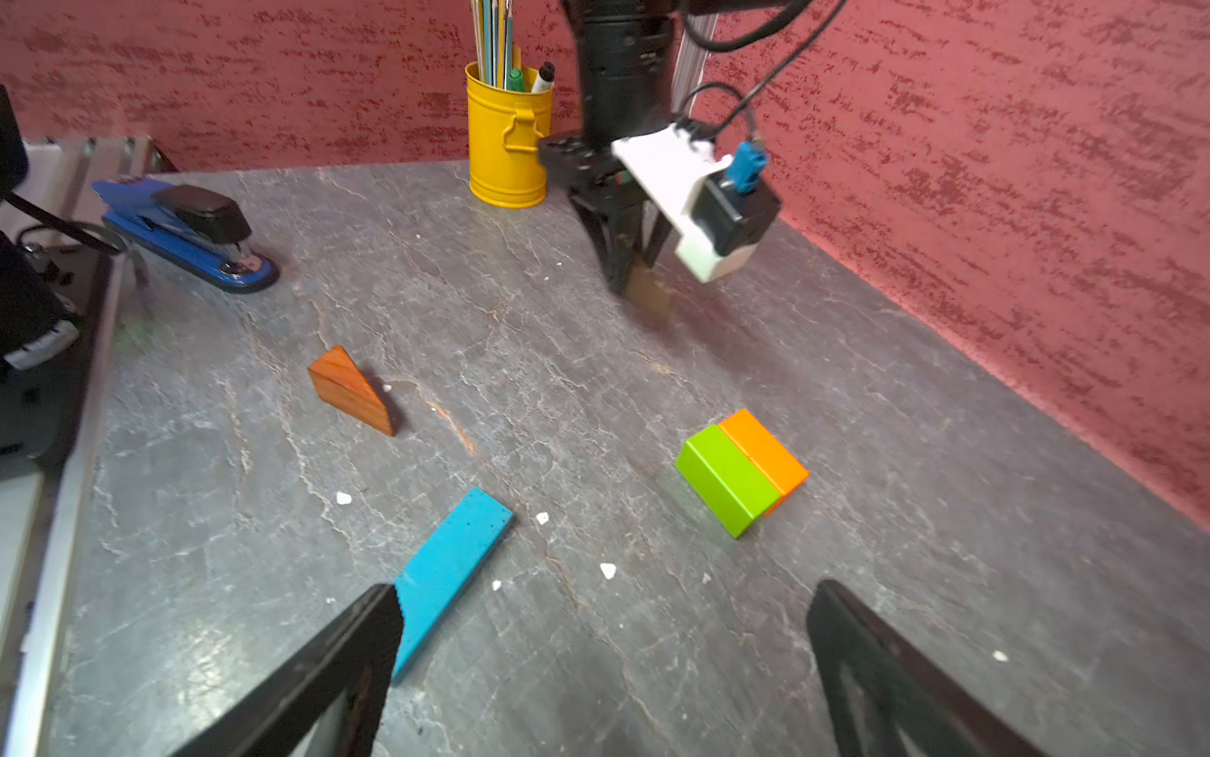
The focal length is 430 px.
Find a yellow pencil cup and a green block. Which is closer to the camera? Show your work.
Yellow pencil cup: pixel (510, 117), depth ≈ 43.2 cm
Green block: pixel (728, 482), depth ≈ 26.8 cm
Comparison: 26.8 < 43.2
Closer to the camera: green block
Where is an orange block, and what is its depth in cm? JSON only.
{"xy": [741, 427], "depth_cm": 29.8}
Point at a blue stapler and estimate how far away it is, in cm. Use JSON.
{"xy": [186, 222], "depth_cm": 31.2}
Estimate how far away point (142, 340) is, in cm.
29.3
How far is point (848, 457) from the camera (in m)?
0.338
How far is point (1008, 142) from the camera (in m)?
0.418
